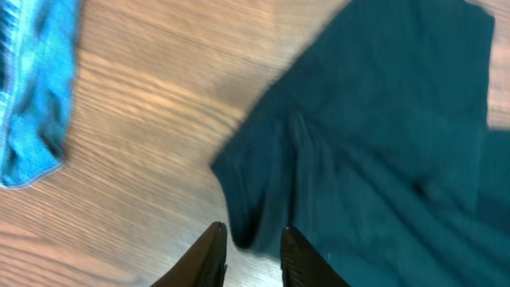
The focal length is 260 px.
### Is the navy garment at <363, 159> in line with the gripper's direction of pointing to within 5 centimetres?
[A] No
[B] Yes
[A] No

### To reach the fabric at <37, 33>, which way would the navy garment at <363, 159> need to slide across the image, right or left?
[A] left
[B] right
[A] left

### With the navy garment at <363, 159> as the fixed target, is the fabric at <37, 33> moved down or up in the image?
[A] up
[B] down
[B] down

